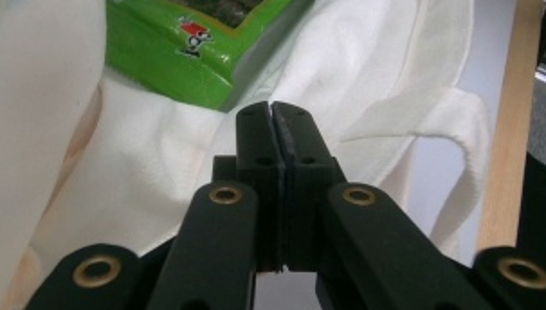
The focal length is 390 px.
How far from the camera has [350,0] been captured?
19.6cm

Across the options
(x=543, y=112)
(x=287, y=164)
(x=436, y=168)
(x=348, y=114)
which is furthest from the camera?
(x=543, y=112)

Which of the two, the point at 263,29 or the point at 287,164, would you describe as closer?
the point at 287,164

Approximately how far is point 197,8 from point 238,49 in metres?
0.033

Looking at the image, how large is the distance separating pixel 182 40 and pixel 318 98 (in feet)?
0.221

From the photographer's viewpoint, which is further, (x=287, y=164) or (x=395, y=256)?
(x=287, y=164)

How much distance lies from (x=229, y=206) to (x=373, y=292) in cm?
3.0

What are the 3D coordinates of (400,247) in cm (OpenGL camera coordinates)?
(2.0, -1.5, -6.5)

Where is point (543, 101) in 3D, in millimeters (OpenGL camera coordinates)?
(723, 144, -1099)

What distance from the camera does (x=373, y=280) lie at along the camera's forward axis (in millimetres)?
59

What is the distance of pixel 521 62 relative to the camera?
0.276m

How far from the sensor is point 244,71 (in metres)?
0.189

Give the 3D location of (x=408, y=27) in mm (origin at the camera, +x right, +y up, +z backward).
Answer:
(64, 61, -189)

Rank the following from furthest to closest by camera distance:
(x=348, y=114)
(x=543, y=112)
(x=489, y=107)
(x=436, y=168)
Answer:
(x=543, y=112)
(x=489, y=107)
(x=436, y=168)
(x=348, y=114)

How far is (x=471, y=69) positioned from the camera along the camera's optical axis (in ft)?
0.831

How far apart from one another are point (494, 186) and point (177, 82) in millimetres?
187

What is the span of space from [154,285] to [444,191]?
7.01 inches

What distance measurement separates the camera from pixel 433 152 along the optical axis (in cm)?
21.7

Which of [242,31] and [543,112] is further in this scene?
[543,112]

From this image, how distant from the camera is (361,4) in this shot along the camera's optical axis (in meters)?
0.193

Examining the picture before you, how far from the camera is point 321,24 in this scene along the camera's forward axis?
0.191 meters

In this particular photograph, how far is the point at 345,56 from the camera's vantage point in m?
0.184

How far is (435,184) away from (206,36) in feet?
0.449
